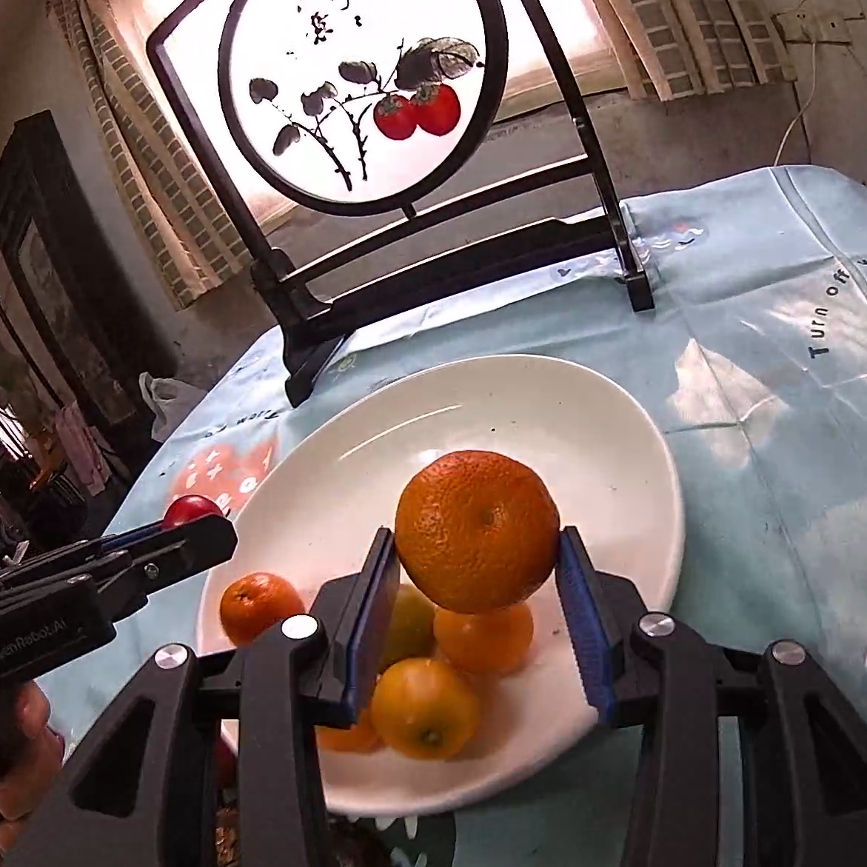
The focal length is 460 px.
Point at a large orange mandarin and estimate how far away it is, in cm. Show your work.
Pixel: (476, 517)
Edges: (394, 531), (557, 531)
Size in pixels = 557 - 394 = 163 px
Actual size ~ 4.2 cm
Distance = focal length * actual size / size in pixels = 460 * 4.2 / 163 = 11.9 cm
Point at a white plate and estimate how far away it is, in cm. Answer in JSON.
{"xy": [311, 521], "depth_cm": 27.3}
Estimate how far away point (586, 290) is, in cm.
37.0
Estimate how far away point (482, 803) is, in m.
0.121
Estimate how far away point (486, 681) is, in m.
0.156
